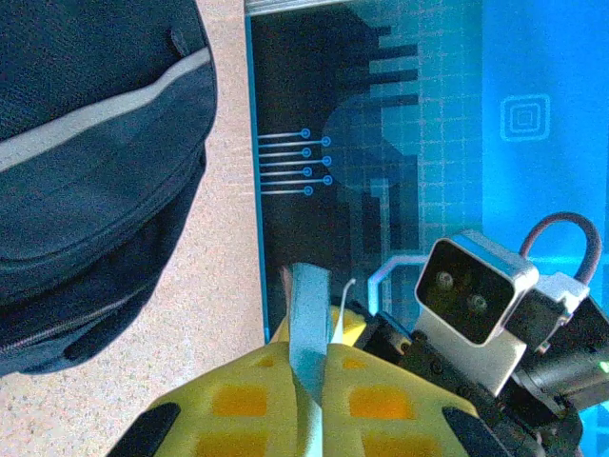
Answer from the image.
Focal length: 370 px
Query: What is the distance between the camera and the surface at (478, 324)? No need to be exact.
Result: 167 mm
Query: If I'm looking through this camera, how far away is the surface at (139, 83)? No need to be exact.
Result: 218 mm
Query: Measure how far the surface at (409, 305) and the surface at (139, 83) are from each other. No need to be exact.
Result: 625 mm
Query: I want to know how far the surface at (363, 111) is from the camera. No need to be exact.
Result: 688 mm
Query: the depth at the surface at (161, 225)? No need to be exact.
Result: 290 mm
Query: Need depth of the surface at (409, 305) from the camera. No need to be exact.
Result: 714 mm
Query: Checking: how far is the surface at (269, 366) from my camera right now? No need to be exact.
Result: 78 mm
